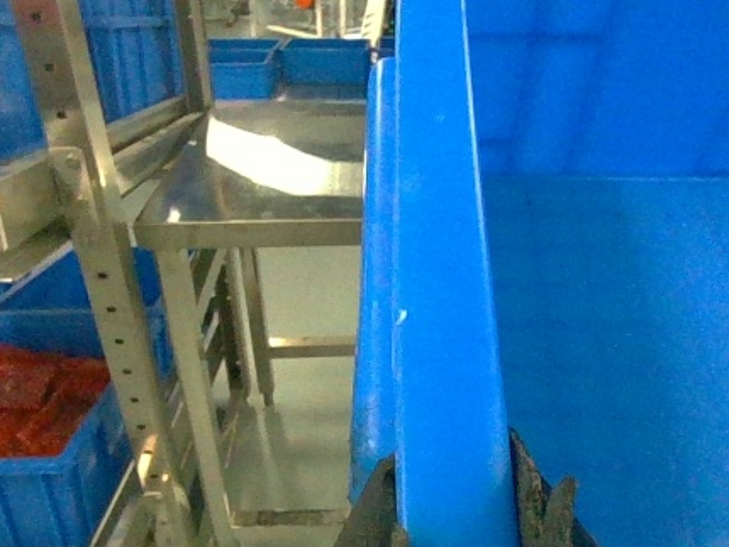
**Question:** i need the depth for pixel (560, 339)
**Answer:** 27.5 cm

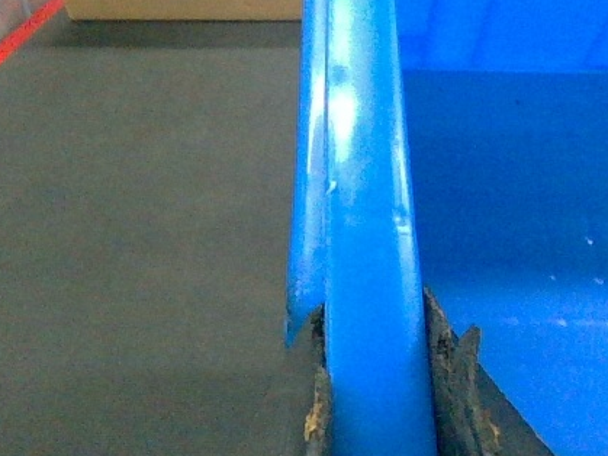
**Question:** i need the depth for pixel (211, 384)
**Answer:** 42.7 cm

